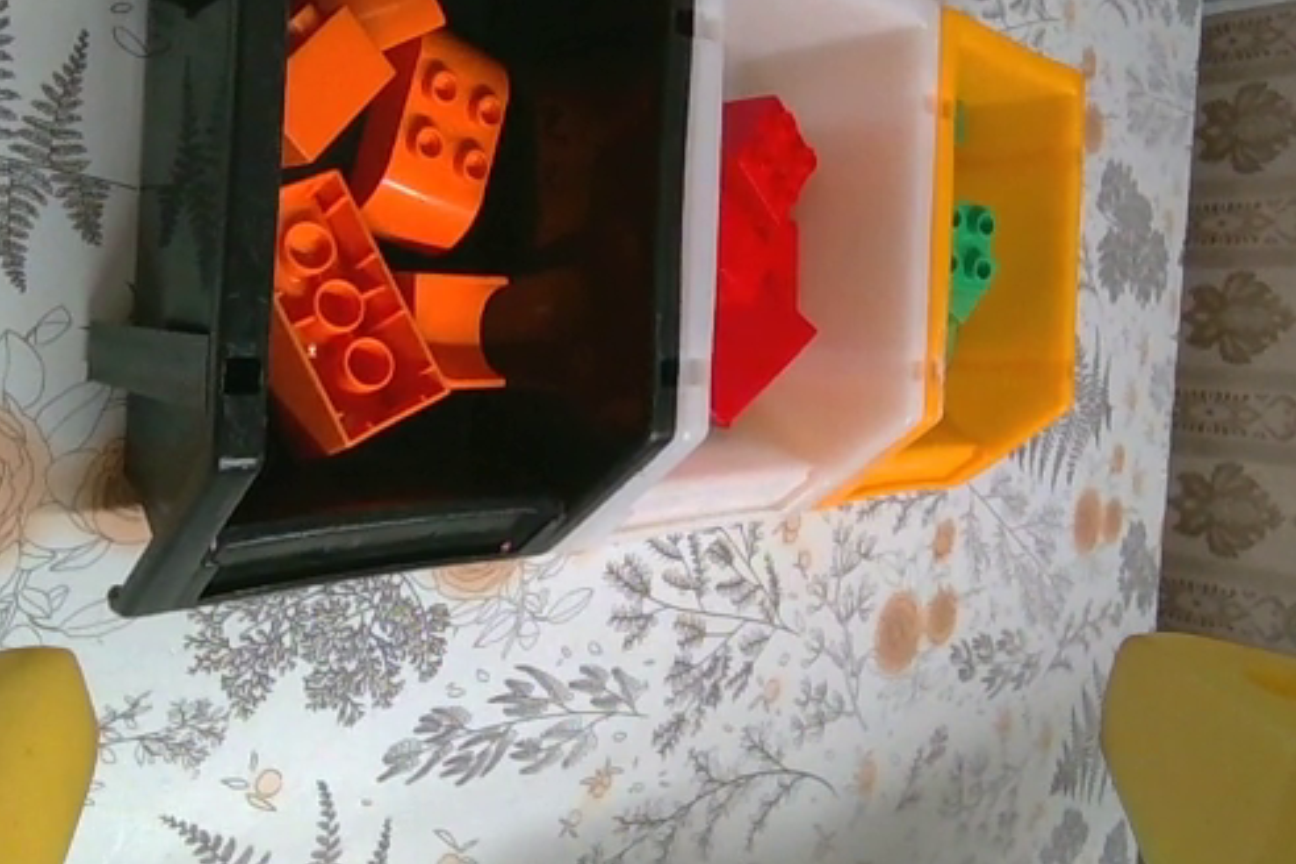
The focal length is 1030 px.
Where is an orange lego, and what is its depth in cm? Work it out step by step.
Location: (430, 133)
Edge pixels: (403, 239), (458, 42)
Size in pixels = sqrt((458 - 403)**2 + (239 - 42)**2) = 205 px
True size ~ 5.7 cm
Depth = focal length * true size / size in pixels = 1030 * 5.7 / 205 = 28.6 cm
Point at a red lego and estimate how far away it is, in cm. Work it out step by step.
Location: (765, 330)
Edge pixels: (761, 388), (776, 98)
Size in pixels = sqrt((776 - 761)**2 + (388 - 98)**2) = 290 px
True size ~ 9.7 cm
Depth = focal length * true size / size in pixels = 1030 * 9.7 / 290 = 34.5 cm
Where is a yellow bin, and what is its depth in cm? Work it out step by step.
Location: (1018, 98)
Edge pixels: (938, 488), (1044, 59)
Size in pixels = sqrt((1044 - 938)**2 + (488 - 59)**2) = 442 px
True size ~ 18.1 cm
Depth = focal length * true size / size in pixels = 1030 * 18.1 / 442 = 42.2 cm
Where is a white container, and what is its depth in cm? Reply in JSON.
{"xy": [807, 27], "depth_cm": 34.1}
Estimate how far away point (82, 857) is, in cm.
24.3
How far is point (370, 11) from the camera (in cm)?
25.1
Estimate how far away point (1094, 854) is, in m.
0.652
